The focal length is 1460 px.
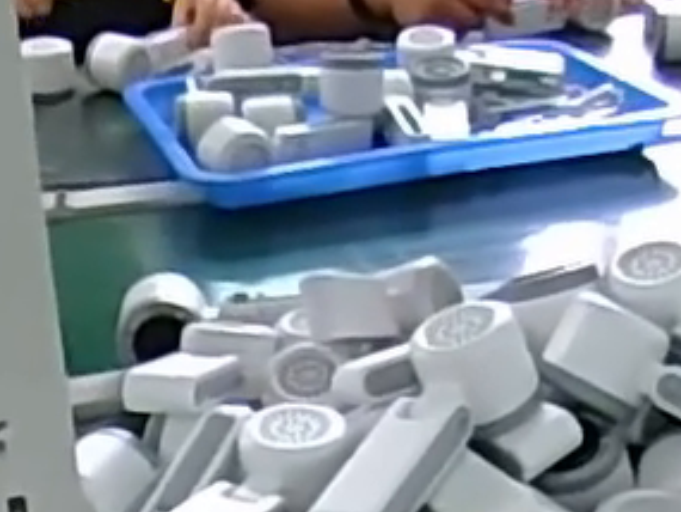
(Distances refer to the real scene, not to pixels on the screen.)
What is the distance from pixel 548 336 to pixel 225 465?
0.189m

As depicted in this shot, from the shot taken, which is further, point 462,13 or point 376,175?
point 462,13

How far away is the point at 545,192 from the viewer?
1325 mm

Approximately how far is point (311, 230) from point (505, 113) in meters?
0.260

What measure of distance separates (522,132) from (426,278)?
0.423 meters

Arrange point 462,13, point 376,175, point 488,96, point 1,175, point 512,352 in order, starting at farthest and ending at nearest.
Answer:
point 462,13 > point 488,96 > point 376,175 > point 512,352 > point 1,175

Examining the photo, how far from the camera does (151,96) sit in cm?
141.0

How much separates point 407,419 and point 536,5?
1.075m

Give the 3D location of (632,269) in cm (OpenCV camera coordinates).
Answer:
(16.5, 0.7, 82.7)

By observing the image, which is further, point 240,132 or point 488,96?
point 488,96

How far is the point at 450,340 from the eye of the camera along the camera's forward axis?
76.3 cm

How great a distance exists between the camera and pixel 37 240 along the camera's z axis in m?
0.533

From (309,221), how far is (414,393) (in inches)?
20.17

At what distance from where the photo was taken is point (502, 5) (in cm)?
166.1

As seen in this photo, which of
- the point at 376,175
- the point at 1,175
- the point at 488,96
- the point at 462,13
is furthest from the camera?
the point at 462,13

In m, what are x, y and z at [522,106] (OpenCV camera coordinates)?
(0.176, -0.144, 1.414)

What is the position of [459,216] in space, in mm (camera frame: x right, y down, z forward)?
(106, -35, 1294)

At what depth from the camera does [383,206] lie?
126.1 centimetres

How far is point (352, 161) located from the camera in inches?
48.60

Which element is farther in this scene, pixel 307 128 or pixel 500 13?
pixel 500 13

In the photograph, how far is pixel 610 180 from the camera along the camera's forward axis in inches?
53.26

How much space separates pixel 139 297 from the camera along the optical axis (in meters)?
0.962

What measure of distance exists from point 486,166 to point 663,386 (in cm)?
53.4
